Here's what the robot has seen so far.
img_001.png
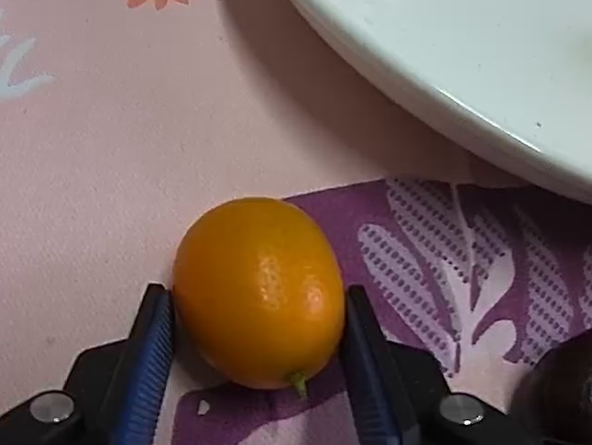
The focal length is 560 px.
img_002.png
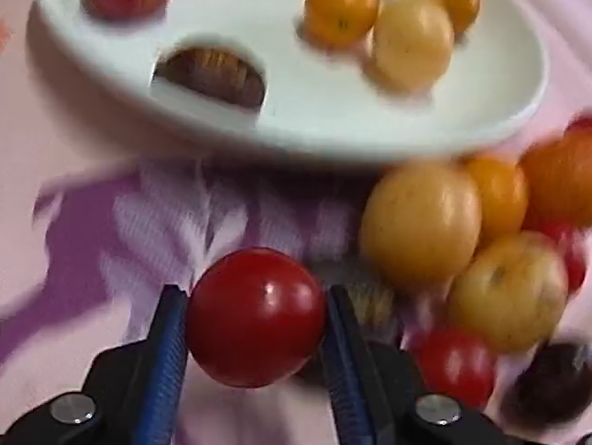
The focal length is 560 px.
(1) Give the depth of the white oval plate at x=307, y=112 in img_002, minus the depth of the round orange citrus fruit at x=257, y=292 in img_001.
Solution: 0.129 m.
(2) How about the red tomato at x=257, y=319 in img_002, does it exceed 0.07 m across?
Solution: No.
